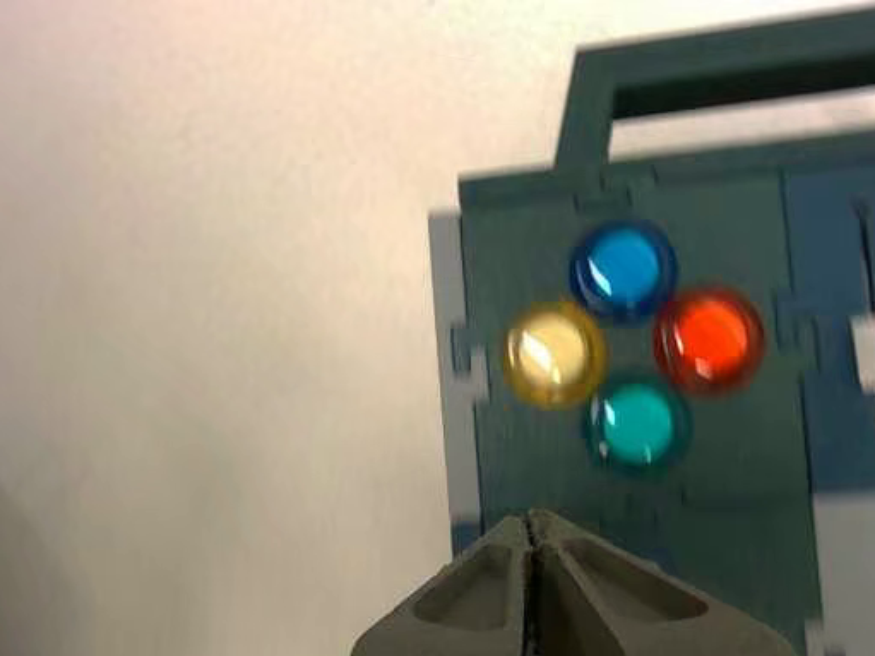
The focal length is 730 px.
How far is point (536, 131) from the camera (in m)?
0.318
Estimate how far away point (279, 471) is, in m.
0.329
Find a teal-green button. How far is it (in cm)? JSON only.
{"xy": [637, 427], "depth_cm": 21.9}
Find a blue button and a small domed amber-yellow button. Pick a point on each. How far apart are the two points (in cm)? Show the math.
Blue button: at (622, 268), depth ~ 22.1 cm
Small domed amber-yellow button: at (553, 355), depth ~ 22.4 cm
Difference in the image plane ~ 3.3 cm
Depth difference = 22.4 - 22.1 = 0.3 cm
Distance = sqrt(difference in the image plane**2 + depth difference**2) = sqrt(3.3**2 + 0.3**2) = 3.3 cm
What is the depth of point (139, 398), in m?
0.340
